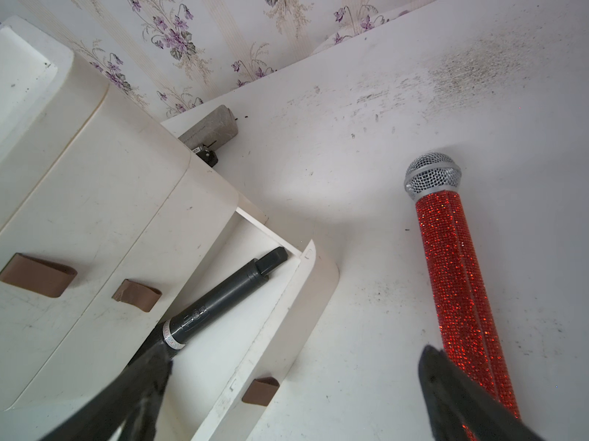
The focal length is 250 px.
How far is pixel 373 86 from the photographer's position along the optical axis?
1.247ft

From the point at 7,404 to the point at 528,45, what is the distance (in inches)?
25.44

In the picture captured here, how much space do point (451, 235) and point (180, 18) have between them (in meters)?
0.60

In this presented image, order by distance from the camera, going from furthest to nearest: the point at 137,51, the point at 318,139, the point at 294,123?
the point at 137,51 → the point at 294,123 → the point at 318,139

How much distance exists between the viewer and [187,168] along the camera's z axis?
22.9 centimetres

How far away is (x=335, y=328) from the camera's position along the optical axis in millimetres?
268

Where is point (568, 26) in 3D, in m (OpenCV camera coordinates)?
(0.317, -0.210, 0.291)

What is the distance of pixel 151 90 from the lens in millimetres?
619

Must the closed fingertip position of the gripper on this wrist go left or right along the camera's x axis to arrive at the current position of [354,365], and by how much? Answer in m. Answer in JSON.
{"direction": "right", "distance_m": 0.060}

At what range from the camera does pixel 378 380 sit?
23.4 cm

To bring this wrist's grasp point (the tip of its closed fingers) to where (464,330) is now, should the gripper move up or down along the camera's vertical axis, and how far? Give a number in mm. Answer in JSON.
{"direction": "down", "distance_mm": 29}

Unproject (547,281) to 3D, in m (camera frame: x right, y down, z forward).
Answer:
(0.213, 0.048, 0.213)

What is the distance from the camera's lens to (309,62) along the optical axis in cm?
47.0

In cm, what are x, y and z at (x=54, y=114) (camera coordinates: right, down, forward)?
(-15.4, -6.3, 15.4)

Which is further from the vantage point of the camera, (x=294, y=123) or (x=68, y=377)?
(x=294, y=123)

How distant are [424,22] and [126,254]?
505 mm

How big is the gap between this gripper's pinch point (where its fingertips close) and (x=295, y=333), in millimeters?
163

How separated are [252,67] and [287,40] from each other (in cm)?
9.6

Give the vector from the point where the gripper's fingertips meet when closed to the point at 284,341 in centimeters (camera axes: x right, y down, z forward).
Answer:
(-0.8, 5.8, 14.3)

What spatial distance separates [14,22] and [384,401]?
481mm

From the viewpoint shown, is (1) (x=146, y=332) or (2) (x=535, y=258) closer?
(2) (x=535, y=258)

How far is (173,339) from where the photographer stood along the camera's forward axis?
0.30 m

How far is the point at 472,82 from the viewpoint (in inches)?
12.38

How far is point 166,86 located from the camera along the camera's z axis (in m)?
0.61

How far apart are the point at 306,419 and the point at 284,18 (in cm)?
59.9

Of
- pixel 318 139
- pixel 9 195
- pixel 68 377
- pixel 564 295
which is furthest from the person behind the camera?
pixel 318 139

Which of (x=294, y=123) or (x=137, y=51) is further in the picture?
(x=137, y=51)
